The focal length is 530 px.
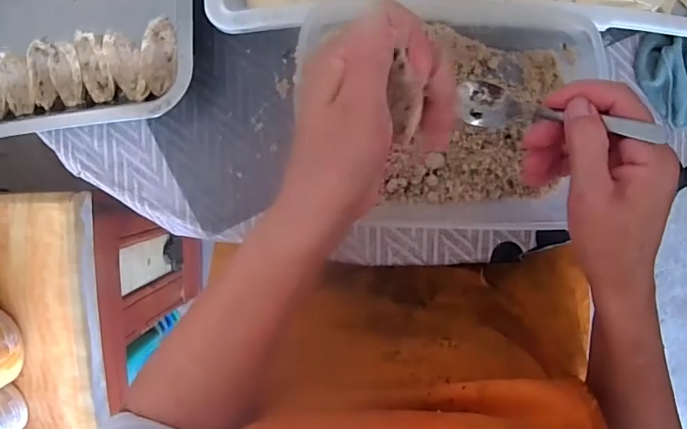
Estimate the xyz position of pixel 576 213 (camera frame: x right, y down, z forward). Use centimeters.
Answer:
(12.0, -0.2, 25.3)

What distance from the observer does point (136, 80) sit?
38.2cm

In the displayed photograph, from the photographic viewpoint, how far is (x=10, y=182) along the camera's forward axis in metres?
1.14

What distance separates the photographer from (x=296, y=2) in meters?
0.36

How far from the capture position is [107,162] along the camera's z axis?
0.41 m

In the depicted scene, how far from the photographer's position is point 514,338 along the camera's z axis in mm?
414

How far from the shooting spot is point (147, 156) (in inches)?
16.20

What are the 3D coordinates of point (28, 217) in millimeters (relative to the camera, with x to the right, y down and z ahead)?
(-381, -3, 561)

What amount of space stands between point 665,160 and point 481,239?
0.19 m

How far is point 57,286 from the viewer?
569 millimetres

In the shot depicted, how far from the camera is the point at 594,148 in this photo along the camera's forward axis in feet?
0.81

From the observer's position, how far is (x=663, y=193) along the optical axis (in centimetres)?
23.9

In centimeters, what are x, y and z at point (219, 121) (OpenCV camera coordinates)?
(-9.7, -7.4, 40.5)
